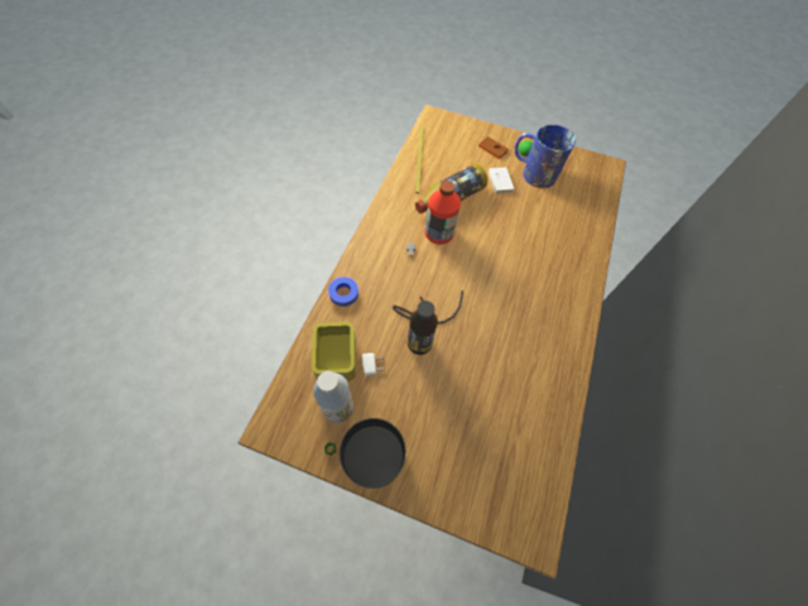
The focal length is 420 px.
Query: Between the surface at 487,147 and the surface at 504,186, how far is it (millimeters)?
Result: 142 mm.
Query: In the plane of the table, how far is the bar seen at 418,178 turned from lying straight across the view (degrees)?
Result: 86°.
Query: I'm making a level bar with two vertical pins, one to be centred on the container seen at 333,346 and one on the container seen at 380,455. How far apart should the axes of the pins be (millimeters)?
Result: 198 mm.
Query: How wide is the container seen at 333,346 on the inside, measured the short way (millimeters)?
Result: 63 mm.
